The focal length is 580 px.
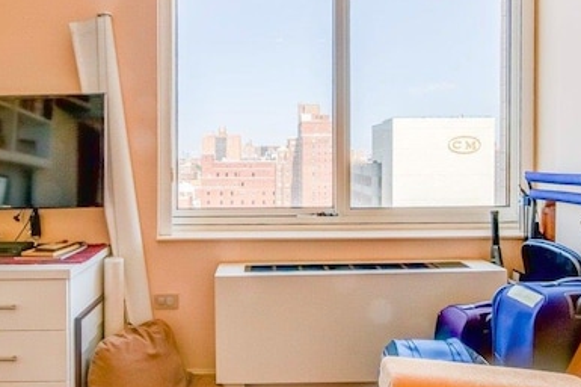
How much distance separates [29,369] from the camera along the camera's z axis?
232 centimetres

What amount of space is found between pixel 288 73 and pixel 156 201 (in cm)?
96

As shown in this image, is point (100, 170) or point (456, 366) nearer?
point (456, 366)

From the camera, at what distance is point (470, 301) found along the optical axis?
8.73 feet

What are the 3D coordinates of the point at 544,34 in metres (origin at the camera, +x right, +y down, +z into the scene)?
(1.28, -0.80, 2.93)

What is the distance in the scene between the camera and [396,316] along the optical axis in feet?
8.76

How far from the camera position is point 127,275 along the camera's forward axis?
2828mm

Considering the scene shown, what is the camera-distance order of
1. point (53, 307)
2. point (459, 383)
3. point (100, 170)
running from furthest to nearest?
1. point (100, 170)
2. point (53, 307)
3. point (459, 383)

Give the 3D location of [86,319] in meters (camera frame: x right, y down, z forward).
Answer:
(-0.88, 0.55, 2.54)

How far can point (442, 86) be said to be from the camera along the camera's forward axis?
310 centimetres

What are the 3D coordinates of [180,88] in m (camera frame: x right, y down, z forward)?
(-0.57, -0.54, 3.08)

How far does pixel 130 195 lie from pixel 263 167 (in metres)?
0.69

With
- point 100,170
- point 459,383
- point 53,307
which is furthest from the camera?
point 100,170

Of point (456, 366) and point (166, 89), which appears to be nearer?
point (456, 366)

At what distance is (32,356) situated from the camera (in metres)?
2.32

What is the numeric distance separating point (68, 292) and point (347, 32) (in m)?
1.86

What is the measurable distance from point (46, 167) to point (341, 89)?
1.50 m

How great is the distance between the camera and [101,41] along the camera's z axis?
9.30 feet

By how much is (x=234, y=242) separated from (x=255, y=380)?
26.6 inches

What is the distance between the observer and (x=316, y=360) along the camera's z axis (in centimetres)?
266

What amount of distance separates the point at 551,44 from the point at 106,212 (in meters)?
2.33

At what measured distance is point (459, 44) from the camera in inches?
122
